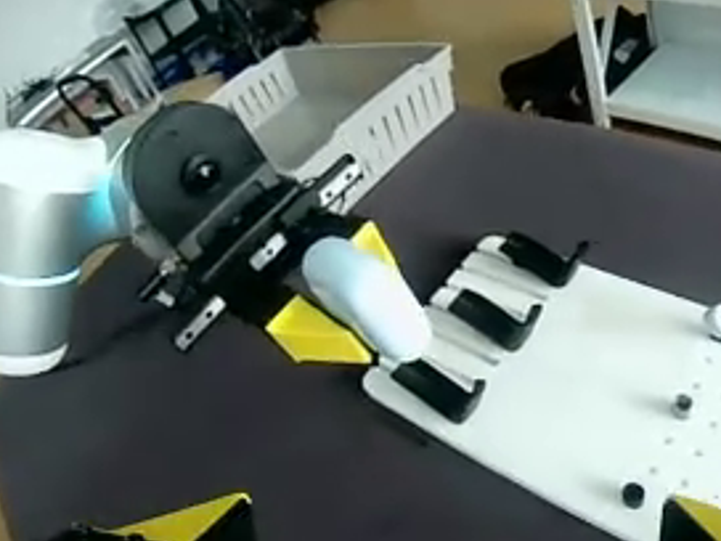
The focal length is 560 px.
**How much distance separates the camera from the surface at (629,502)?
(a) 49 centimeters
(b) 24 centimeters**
b

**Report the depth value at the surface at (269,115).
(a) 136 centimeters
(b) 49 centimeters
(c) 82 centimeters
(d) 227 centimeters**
c

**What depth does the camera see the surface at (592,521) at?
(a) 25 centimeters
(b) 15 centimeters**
a

